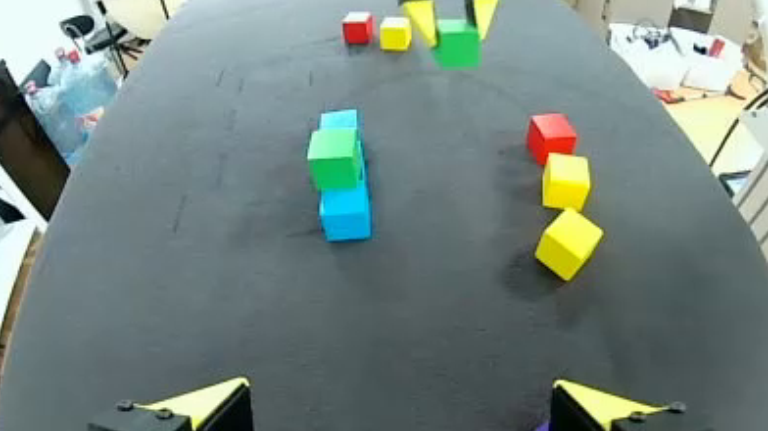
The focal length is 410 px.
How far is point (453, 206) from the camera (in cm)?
30.5
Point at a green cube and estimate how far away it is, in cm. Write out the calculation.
Pixel: (334, 153)
Edges: (332, 130), (337, 189)
Size in pixels = sqrt((337 - 332)**2 + (189 - 130)**2) = 59 px
Real size ~ 4.0 cm
Depth = focal length * real size / size in pixels = 410 * 4.0 / 59 = 27.8 cm
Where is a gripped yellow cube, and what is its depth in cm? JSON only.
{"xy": [394, 30], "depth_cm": 42.9}
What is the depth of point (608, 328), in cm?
24.0
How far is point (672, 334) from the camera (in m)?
0.23
